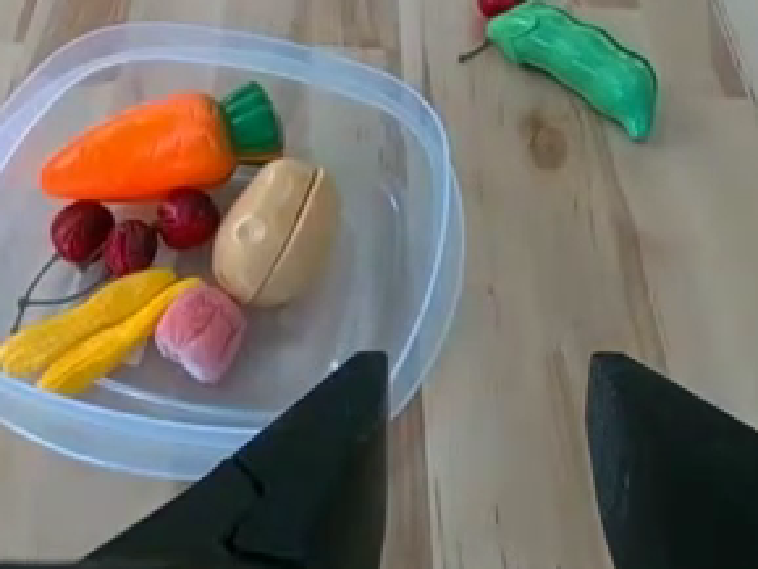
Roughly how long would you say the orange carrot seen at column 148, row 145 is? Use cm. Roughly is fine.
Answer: 9 cm
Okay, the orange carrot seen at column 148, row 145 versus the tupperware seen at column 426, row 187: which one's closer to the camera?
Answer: the orange carrot
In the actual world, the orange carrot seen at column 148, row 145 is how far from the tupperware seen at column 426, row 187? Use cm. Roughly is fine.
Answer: 12 cm
